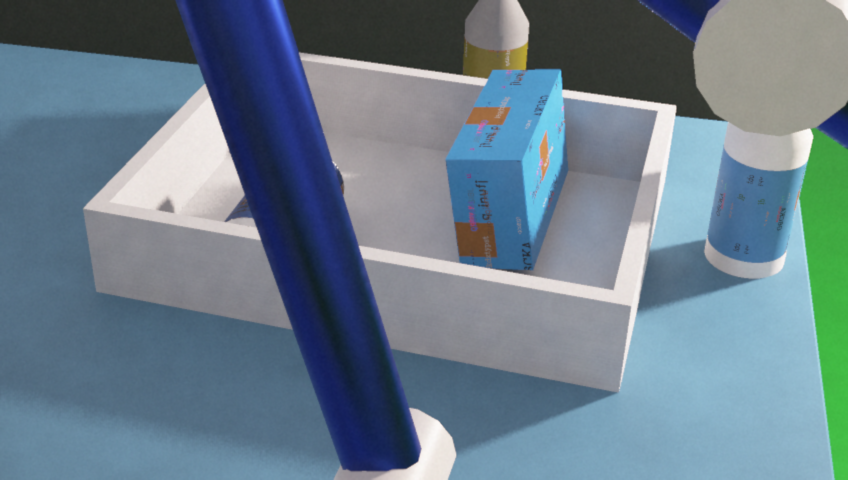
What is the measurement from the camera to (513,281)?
811 millimetres

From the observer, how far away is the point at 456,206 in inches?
36.16

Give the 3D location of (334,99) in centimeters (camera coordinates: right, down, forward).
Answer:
(-8.2, -12.9, 110.5)

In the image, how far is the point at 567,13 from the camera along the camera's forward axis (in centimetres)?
143.2

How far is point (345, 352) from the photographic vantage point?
0.533m

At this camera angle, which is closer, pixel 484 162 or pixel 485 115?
pixel 484 162

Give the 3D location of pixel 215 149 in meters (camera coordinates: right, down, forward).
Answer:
(-0.184, -0.080, 1.060)

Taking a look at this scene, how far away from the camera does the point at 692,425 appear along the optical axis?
2.645 feet

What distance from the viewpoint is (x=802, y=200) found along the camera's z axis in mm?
2412

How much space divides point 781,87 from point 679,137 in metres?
0.762

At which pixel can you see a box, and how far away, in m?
(508, 169), 0.888 m

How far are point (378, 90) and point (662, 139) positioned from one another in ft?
0.867

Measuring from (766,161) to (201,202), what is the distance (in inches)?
18.22

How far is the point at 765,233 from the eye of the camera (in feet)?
3.041

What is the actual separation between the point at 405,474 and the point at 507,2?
2.017 ft

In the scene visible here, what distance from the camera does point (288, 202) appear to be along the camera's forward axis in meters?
0.496

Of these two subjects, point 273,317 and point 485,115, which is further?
point 485,115

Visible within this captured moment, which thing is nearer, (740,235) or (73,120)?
(740,235)
